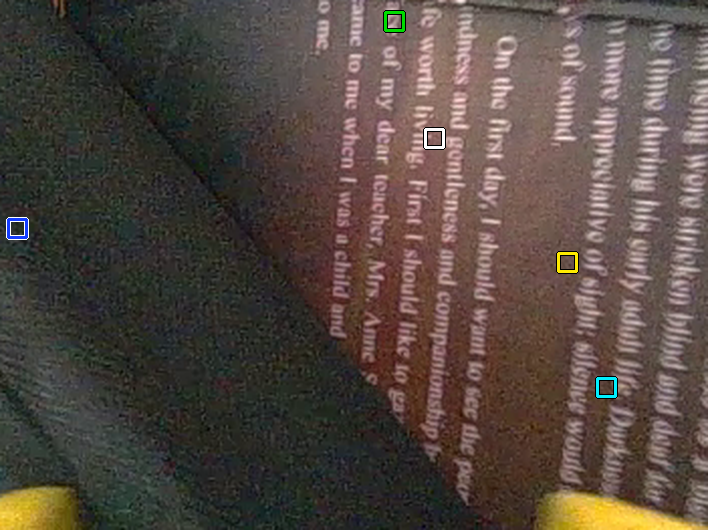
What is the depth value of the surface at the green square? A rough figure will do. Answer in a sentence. The surface at the green square has a depth from the camera of 13 centimetres.
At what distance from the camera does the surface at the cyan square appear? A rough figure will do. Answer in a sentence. The camera is separated from the surface at the cyan square by 13 centimetres.
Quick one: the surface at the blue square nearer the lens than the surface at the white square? yes
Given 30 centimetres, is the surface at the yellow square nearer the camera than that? yes
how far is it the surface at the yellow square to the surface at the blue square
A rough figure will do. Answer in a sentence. The real-world distance between the surface at the yellow square and the surface at the blue square is approximately 8 centimetres.
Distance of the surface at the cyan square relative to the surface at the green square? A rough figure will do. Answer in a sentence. The surface at the cyan square lies at a distance from the surface at the green square of about 7 centimetres.
